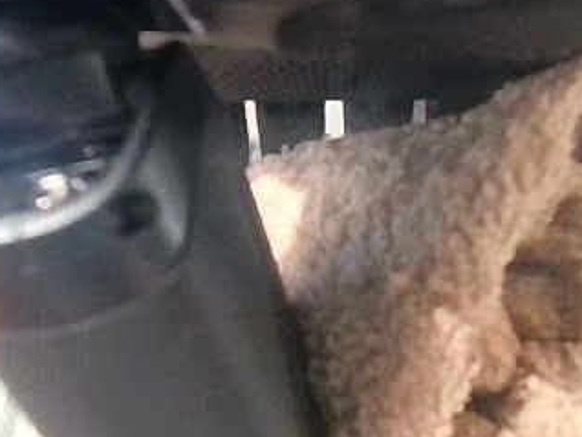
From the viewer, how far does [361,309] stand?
76 millimetres

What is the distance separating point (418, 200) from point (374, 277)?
1.2 cm

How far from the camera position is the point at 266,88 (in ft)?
0.250

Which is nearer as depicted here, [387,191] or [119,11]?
[119,11]

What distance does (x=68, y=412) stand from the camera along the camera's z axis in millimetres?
65

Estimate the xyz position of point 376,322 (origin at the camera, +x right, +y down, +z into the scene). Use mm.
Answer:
(12, 14, 74)

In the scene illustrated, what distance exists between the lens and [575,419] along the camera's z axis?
0.252 feet

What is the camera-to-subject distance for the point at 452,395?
70 millimetres

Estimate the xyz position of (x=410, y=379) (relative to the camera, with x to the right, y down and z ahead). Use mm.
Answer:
(16, 21, 71)

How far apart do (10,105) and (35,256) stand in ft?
0.051

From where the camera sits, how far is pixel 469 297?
71 mm

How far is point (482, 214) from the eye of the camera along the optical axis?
72 millimetres

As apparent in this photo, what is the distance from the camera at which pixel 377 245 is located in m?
0.078

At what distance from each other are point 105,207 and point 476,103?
0.051 metres

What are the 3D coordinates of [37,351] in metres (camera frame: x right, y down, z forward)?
(-0.027, 0.014, 0.061)

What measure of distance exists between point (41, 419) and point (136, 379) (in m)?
0.013

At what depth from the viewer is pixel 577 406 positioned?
0.253 feet
